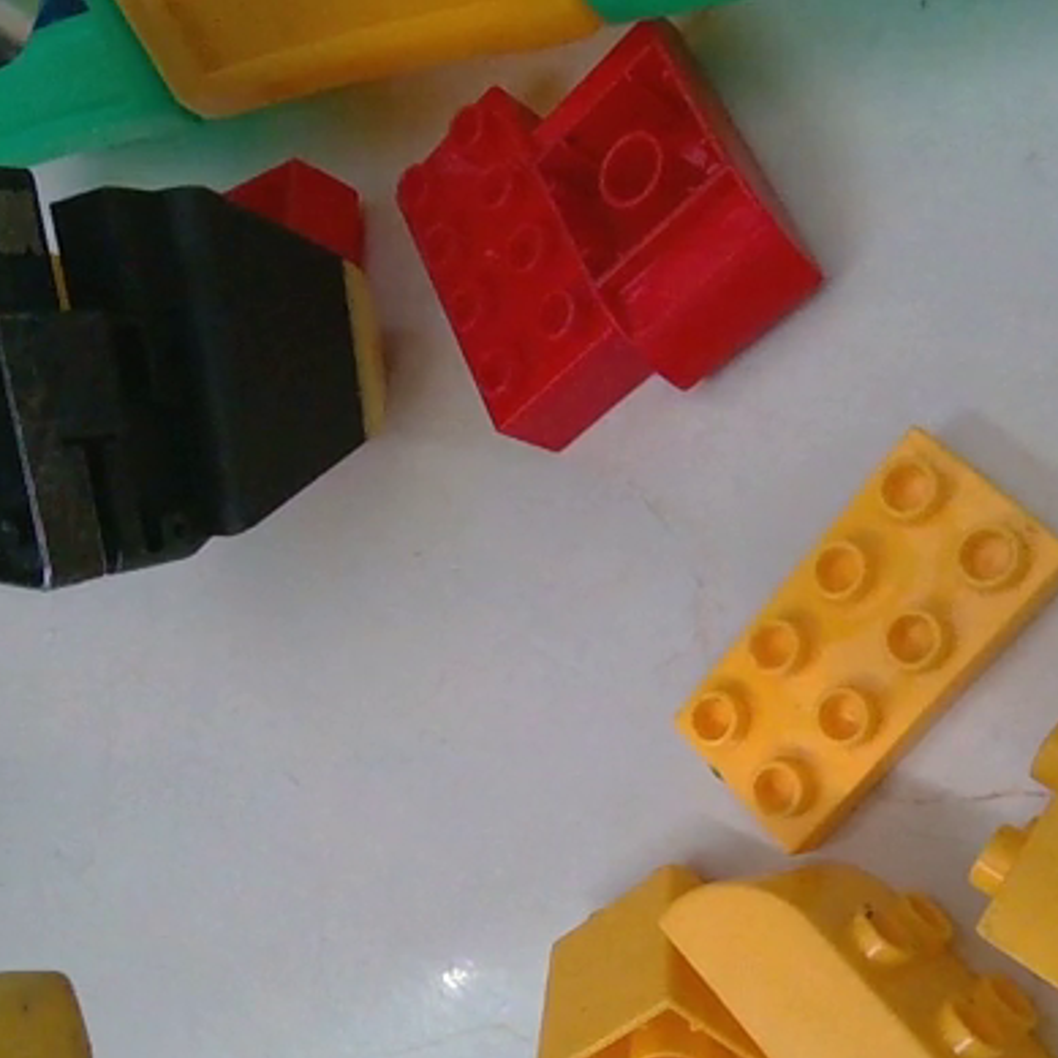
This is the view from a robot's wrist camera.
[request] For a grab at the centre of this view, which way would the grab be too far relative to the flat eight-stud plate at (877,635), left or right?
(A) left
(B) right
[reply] A
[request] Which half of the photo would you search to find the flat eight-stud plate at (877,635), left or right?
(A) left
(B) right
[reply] B
